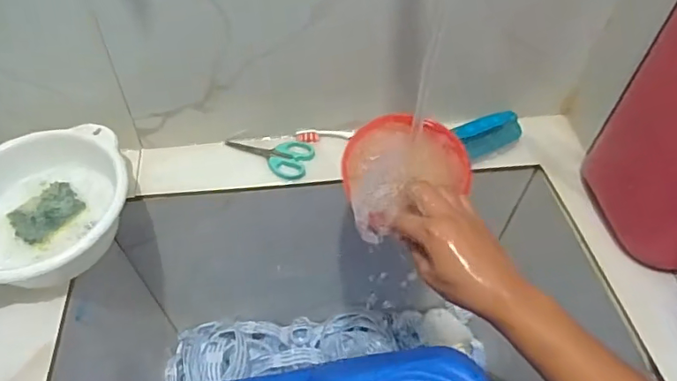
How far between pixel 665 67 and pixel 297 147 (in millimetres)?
402

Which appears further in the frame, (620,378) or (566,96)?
(566,96)

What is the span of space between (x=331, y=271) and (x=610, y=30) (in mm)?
552

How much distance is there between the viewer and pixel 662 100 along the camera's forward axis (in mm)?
508

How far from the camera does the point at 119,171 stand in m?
0.552

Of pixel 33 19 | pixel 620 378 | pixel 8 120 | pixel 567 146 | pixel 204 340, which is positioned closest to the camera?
pixel 620 378

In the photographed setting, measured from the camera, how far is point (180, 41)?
0.564 metres

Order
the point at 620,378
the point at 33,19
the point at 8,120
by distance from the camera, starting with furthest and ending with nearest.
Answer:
the point at 8,120 > the point at 33,19 > the point at 620,378

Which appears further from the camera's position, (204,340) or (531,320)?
(204,340)

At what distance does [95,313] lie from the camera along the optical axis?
611mm

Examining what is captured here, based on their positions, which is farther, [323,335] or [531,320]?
[323,335]

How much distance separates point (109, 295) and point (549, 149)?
622mm

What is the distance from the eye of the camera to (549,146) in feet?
2.333

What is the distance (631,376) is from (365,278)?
0.569 m

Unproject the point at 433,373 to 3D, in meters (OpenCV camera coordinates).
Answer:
(0.073, 0.144, 0.423)

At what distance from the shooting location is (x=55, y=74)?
22.17 inches

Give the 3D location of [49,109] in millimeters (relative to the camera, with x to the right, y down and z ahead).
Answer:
(-372, -104, 601)

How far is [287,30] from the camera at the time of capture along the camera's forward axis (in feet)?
1.882

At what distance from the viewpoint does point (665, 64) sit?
492 millimetres

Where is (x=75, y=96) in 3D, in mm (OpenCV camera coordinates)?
(-334, -118, 594)

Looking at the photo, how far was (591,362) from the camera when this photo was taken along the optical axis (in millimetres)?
378

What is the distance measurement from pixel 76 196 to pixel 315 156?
1.019 ft

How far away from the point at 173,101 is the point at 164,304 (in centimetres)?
39.8
